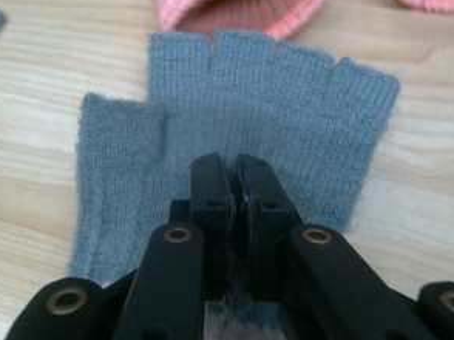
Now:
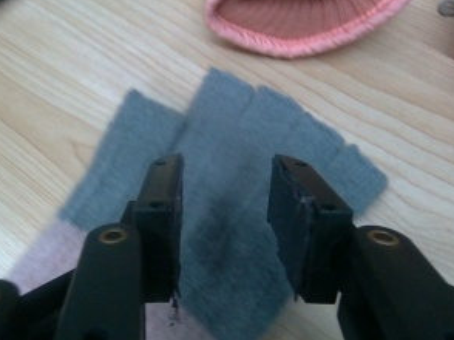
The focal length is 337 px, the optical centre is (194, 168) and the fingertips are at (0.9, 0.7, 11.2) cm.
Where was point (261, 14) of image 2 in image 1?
[216, 25]
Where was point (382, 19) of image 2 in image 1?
out of view
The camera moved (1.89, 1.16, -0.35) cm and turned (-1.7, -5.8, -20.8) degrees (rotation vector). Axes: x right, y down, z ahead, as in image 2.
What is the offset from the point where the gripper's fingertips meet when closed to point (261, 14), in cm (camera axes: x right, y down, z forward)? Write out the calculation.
In image 1: (216, 25)
Lens distortion: small
Corrected for the turn = (216, 25) rotated by (1.7, 5.8, 20.8) degrees = (303, 34)
Parallax in x = 303 - 261 = 42 px
Pixels from centre = 303 - 194 = 109 px
Depth = (focal length * move right - pixels from centre * move ahead) / parallax = (337 * 1.89 - 109 * (-0.35)) / 42 = (636.93 - (-38.15)) / 42 = 675.08 / 42 = 16.1 cm
Right of the camera = (x - centre x) * depth / focal length = (261 - 194) * 16.1 / 337 = 3.2 cm
Down from the camera = (y - centre y) * depth / focal length = (14 - 168) * 16.1 / 337 = -7.4 cm
Offset = (right, down, depth) - fingertips = (3.2, -7.4, 16.1) - (0.9, 0.7, 11.2) = (2.3, -8.1, 4.9) cm
Between the fingers? no
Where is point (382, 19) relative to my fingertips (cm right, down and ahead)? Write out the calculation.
In image 1: out of view, so can't triangulate
Estimated depth ~ 15.7 cm
Right of the camera ~ 8.9 cm
Down from the camera ~ -7.0 cm
Offset = (right, down, depth) - fingertips = (8.9, -7.0, 15.7) - (0.9, 0.7, 11.2) = (8.0, -7.7, 4.5) cm
Between the fingers? no
